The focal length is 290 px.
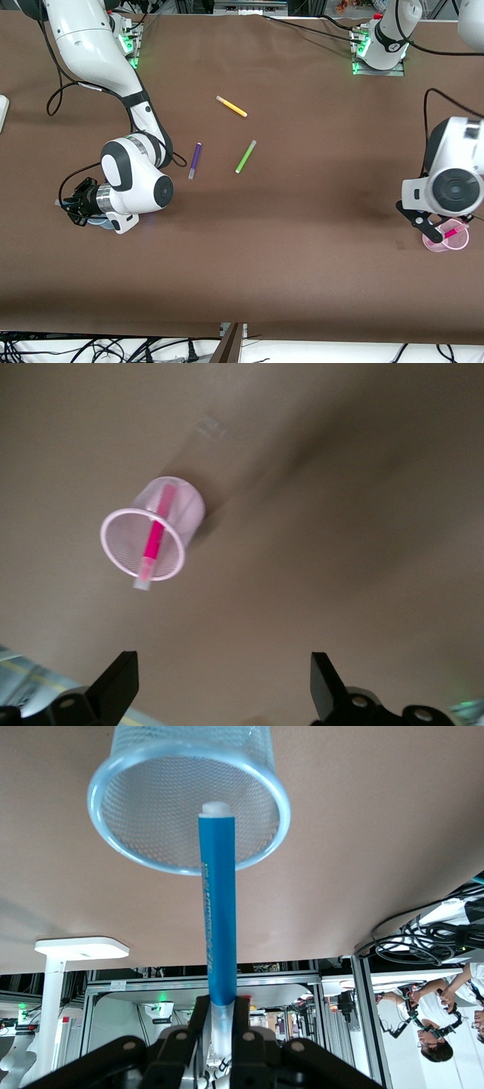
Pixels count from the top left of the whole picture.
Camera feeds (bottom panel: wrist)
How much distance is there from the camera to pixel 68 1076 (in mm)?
94

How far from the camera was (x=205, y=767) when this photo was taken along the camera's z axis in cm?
18.8

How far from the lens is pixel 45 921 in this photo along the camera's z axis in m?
0.485

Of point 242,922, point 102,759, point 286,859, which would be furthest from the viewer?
point 242,922

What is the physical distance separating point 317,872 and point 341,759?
18.0 centimetres

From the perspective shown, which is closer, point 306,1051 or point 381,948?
point 306,1051

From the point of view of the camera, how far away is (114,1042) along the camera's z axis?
11.1cm

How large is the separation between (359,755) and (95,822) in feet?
0.634

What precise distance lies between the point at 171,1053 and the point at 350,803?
252 millimetres

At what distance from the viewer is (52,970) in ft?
2.059

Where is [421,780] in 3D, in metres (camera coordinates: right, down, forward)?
(0.150, -0.108, 0.245)

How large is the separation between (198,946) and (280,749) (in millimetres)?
539

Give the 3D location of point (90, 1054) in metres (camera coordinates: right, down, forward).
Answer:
(-0.055, 0.052, 0.104)

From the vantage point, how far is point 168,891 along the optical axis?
411 mm

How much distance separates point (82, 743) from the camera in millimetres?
194

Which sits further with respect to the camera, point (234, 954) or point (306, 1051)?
point (234, 954)

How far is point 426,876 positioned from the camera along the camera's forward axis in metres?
0.421

